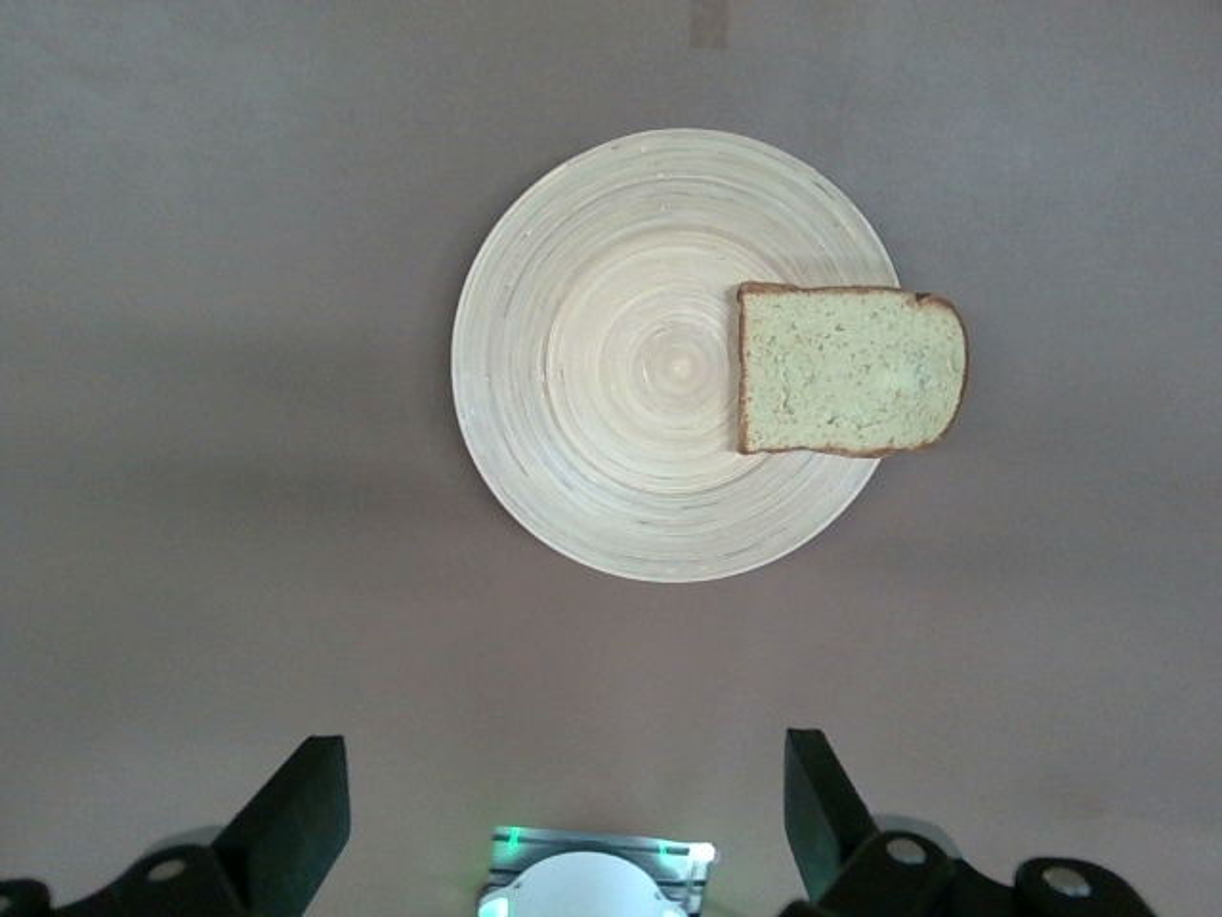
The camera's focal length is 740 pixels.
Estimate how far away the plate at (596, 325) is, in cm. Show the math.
Physical size ≈ 30.2 cm
Edge pixels: (645, 580), (692, 130)
Size in the image = √((692 - 645)² + (580 - 130)²) = 452 px
Depth = focal length × physical size / size in the image = 740 × 30.2 / 452 = 49.4 cm
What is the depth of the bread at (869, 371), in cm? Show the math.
Physical size ≈ 14.0 cm
Edge pixels: (741, 367), (964, 375)
Size in the image = √((964 - 741)² + (375 - 367)²) = 223 px
Depth = focal length × physical size / size in the image = 740 × 14.0 / 223 = 46.5 cm
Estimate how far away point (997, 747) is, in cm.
63.1
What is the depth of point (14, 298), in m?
0.508
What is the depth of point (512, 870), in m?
0.666
